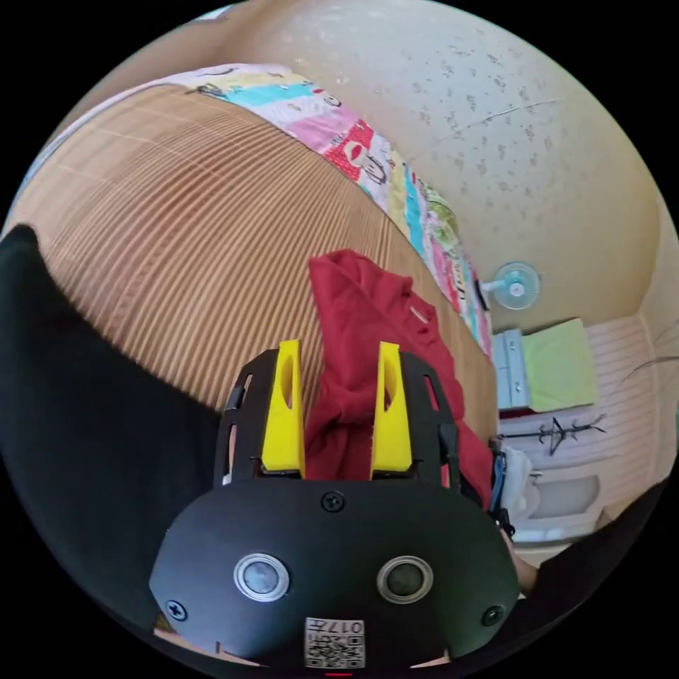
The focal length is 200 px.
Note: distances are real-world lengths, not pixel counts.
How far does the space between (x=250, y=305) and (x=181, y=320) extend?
2.78 inches

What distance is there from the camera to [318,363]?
233mm

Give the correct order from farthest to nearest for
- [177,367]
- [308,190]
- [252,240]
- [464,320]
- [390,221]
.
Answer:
[464,320] > [390,221] > [308,190] > [252,240] > [177,367]

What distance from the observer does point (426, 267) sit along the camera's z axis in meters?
0.567

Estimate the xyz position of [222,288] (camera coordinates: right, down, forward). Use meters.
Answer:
(-0.119, -0.057, 0.172)

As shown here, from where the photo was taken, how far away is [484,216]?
3.195 feet

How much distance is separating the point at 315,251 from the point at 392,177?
0.639 meters

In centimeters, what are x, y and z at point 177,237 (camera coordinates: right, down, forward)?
(-16.7, -11.0, 14.1)

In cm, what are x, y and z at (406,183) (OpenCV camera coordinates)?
(28.4, -72.8, 69.1)

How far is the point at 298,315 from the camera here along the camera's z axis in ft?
0.754

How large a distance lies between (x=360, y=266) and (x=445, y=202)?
107.4cm

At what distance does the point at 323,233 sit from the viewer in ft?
0.921

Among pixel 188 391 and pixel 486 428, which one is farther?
pixel 486 428

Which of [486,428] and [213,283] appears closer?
[213,283]

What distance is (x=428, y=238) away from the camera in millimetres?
742

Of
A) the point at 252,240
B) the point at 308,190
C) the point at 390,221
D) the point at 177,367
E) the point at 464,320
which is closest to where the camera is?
the point at 177,367

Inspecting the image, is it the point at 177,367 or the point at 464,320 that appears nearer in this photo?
the point at 177,367

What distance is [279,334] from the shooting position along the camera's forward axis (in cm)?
20.8

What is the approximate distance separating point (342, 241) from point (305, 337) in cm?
18.6

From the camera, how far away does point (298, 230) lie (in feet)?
0.818

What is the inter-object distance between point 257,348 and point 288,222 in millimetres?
181

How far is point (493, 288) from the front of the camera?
1.243m

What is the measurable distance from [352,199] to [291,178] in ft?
0.499
